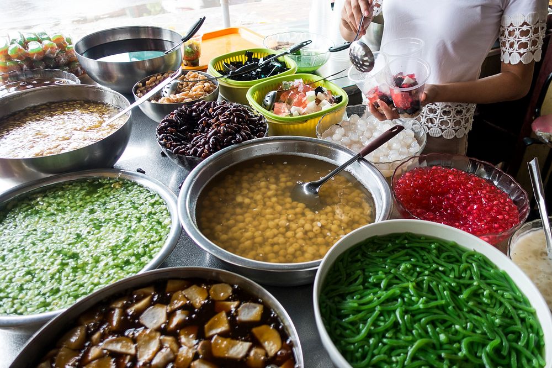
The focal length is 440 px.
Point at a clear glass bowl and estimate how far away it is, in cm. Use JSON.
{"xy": [474, 169], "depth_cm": 83.0}
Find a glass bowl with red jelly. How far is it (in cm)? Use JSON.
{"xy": [461, 195], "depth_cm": 76.2}
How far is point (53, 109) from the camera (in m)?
1.036
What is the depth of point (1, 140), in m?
0.935
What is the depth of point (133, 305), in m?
0.611
